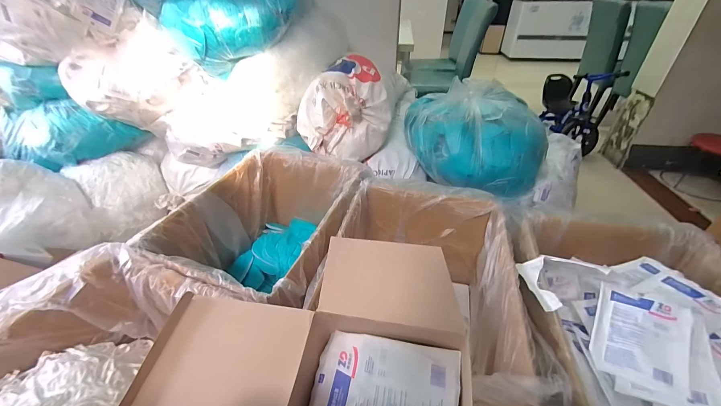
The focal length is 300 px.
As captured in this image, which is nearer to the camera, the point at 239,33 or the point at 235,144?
the point at 239,33

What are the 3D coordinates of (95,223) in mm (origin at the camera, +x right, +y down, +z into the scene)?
(-1148, 88, 1316)

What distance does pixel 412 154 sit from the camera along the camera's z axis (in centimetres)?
149.9

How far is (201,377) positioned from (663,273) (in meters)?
0.91

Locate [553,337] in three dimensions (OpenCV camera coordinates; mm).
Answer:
(363, 254, 574)

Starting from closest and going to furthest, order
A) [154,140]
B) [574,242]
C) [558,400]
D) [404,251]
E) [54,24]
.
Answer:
[404,251], [558,400], [574,242], [54,24], [154,140]

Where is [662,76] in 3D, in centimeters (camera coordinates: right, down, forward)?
(198.8, -83.0, 200.7)

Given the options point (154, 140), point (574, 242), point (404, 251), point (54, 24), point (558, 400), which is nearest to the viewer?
point (404, 251)

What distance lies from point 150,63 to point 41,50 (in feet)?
1.69

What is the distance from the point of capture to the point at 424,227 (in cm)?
100.3

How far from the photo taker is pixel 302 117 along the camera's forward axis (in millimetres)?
1372

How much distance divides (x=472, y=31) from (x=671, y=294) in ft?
7.65

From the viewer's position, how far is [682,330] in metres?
0.53

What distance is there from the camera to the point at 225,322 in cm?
40.5

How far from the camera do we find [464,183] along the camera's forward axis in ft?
4.54

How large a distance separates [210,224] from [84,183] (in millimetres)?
994

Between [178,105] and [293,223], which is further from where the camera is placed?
[178,105]

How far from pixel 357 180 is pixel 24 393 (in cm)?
84.7

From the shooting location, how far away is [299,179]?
1.18 m

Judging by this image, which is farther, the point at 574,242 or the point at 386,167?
the point at 386,167

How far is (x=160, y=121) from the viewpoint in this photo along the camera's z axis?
1.46 metres

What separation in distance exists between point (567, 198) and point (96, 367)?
175.3 cm

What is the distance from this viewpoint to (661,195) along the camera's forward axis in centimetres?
210.3
